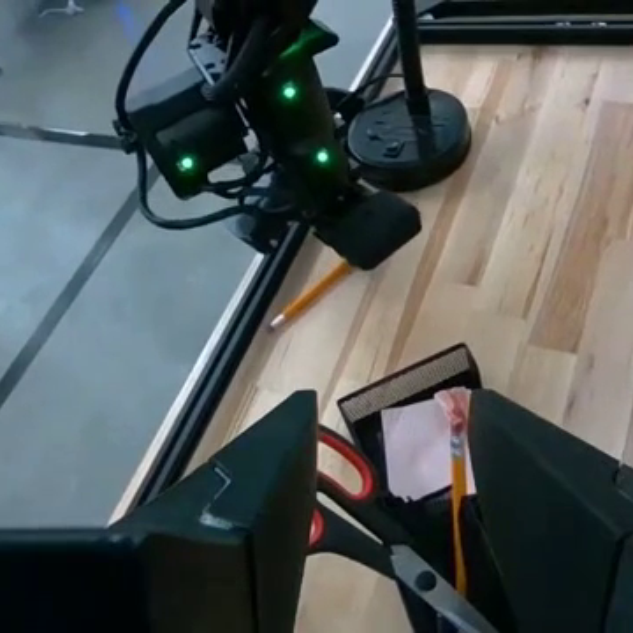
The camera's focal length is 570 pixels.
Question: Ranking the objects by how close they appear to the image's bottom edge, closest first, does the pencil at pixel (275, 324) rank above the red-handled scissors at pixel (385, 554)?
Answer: no

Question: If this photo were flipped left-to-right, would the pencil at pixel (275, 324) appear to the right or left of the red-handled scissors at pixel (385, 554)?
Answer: right

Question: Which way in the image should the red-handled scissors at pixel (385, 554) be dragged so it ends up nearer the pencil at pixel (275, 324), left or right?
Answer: left

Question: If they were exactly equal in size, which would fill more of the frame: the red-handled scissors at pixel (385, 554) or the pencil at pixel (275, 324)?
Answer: the red-handled scissors

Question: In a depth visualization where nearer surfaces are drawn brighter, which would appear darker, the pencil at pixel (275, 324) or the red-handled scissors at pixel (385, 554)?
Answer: the pencil

